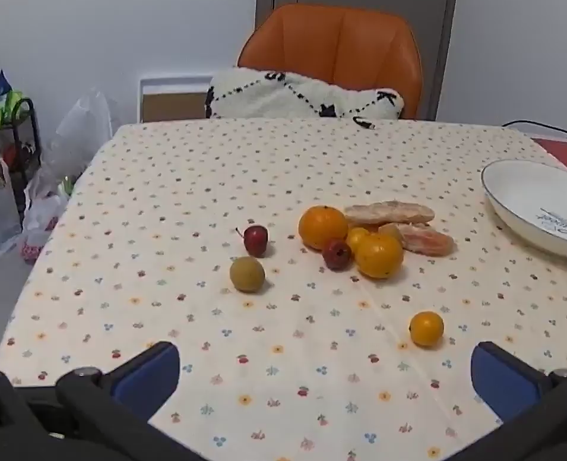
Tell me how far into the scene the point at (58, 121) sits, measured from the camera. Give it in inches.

71.7 in

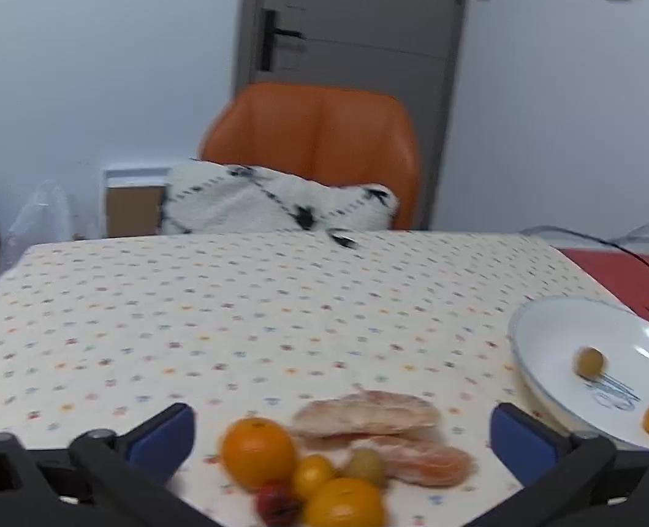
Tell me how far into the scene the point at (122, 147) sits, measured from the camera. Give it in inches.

63.2 in

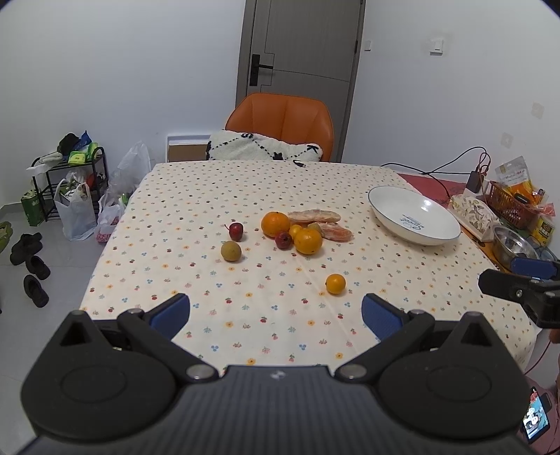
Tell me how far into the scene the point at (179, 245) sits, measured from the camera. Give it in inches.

14.5 in

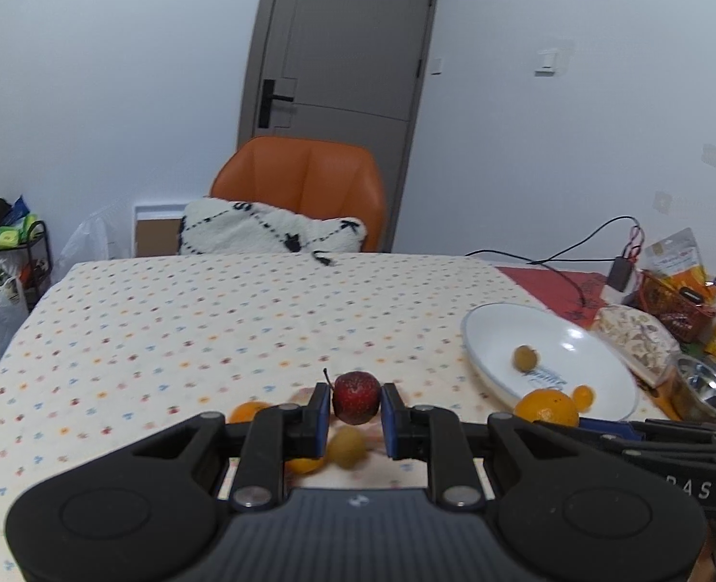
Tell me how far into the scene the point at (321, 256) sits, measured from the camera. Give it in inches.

22.4 in

